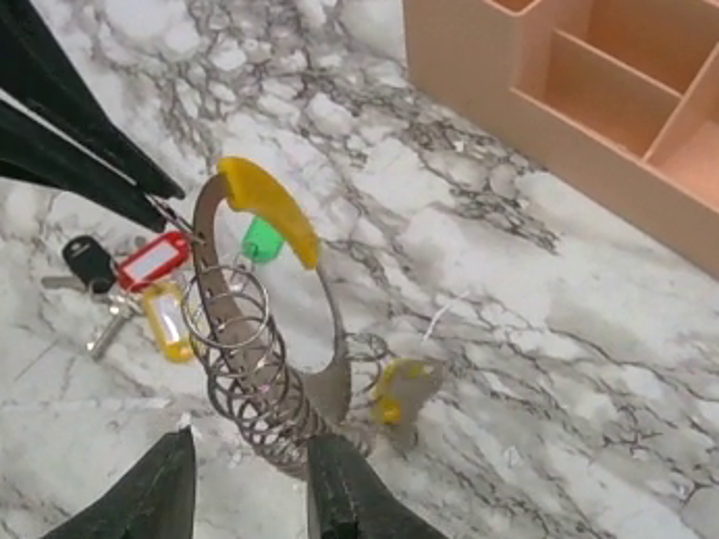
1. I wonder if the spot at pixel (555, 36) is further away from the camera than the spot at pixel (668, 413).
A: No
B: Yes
B: Yes
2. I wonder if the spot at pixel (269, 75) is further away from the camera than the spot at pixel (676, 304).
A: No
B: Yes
B: Yes
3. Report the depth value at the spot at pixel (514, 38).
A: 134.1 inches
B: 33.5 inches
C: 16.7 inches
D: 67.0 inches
C: 16.7 inches
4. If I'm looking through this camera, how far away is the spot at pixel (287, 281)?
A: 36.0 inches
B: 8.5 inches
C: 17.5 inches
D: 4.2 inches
C: 17.5 inches
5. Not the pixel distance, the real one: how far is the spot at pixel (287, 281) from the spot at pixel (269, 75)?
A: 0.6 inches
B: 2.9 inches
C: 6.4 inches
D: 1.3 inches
C: 6.4 inches
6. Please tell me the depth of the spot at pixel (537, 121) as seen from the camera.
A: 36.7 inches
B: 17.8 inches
B: 17.8 inches
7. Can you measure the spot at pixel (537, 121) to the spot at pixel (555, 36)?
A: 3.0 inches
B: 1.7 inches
B: 1.7 inches
